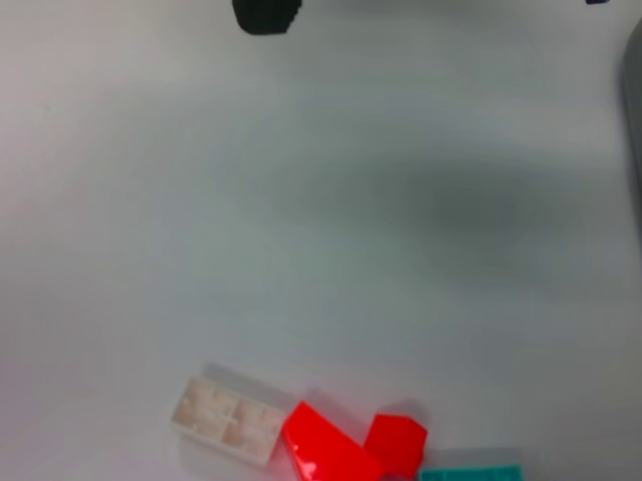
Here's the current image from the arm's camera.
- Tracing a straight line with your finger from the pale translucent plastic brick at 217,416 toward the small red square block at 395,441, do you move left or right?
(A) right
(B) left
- (A) right
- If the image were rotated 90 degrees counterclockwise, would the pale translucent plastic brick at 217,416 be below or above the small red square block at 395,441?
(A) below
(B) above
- (A) below
